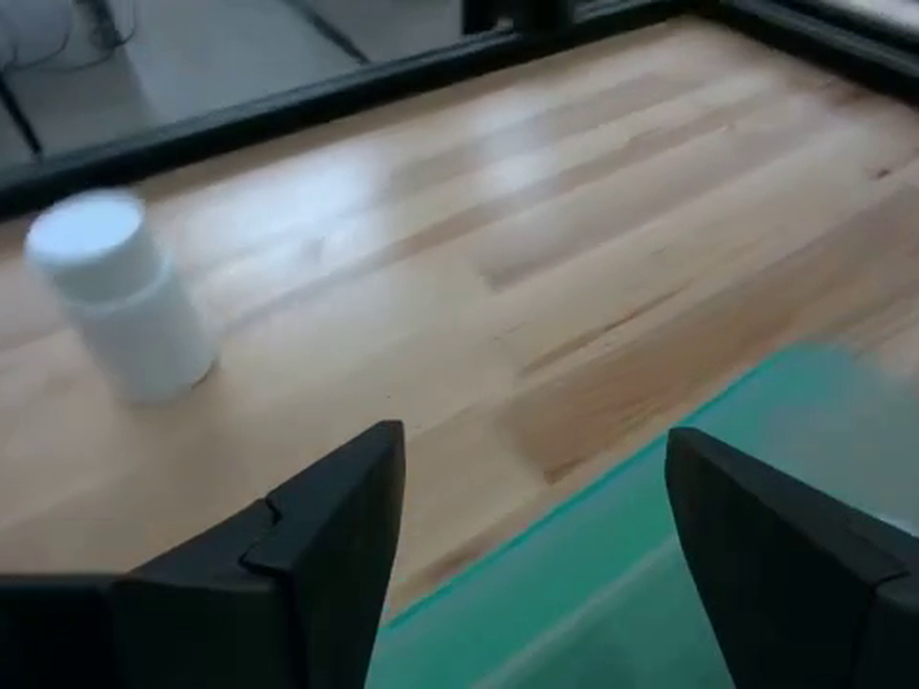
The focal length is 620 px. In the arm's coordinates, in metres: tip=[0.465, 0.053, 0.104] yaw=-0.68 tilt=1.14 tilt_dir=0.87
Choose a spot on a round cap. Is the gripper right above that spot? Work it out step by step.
Round cap: pixel (92, 249)
Where the gripper would land: (502, 667)
Error right in the picture: about -0.137 m
Error up in the picture: about 0.099 m
Picture right, in the arm's axes = (cos(yaw), sin(yaw)) = (cos(-0.68), sin(-0.68)) = (0.778, -0.629)
Picture up, in the arm's axes = (-sin(yaw), cos(yaw)) = (0.629, 0.778)
Move = error right * picture right + error up * picture up = -0.137 * (0.778, -0.629) + 0.099 * (0.629, 0.778) = (-0.044, 0.163) m
Goal = tip + move = (0.465, 0.053) + (-0.044, 0.163) = (0.421, 0.216) m
Distance to move = sqrt((-0.044)^2 + 0.163^2) = 0.169 m
Lined up (within 0.02 m)? 0.169 >= 0.02, so no
